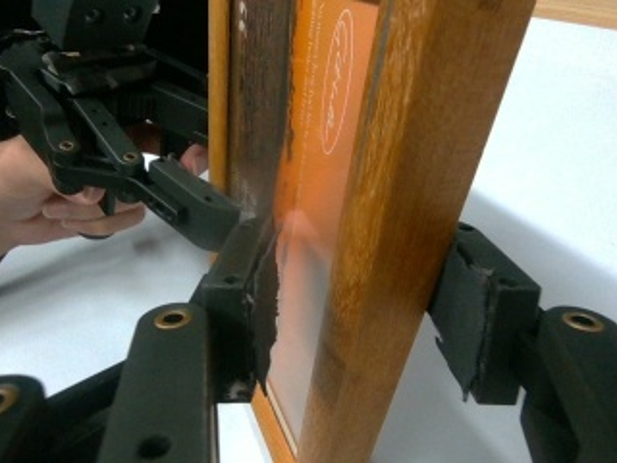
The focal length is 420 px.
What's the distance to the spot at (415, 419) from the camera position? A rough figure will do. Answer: As far as I can tell, the spot at (415, 419) is 6 in from the camera.
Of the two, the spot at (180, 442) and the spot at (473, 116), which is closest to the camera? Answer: Of the spot at (473, 116) and the spot at (180, 442), the one nearer the lens is the spot at (180, 442).
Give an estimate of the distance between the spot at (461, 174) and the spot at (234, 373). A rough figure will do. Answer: The distance separating the spot at (461, 174) and the spot at (234, 373) is roughly 2 in.
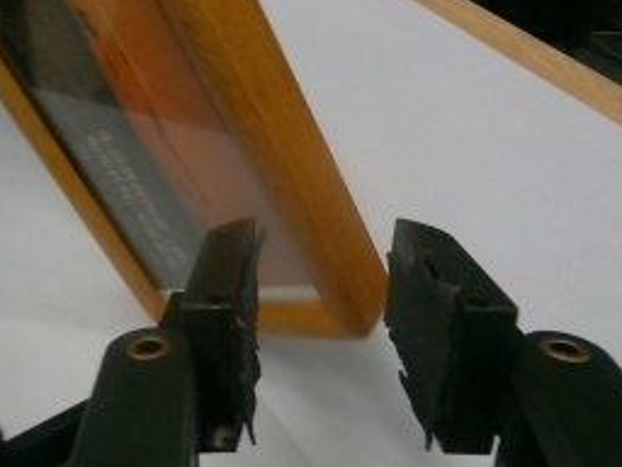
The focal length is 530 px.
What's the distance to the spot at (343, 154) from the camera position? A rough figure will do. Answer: As far as I can tell, the spot at (343, 154) is 13 in from the camera.
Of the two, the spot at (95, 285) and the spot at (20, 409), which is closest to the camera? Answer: Of the spot at (20, 409) and the spot at (95, 285), the one nearer the lens is the spot at (20, 409).
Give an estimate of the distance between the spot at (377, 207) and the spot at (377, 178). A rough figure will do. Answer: The distance separating the spot at (377, 207) and the spot at (377, 178) is roughly 1 in.
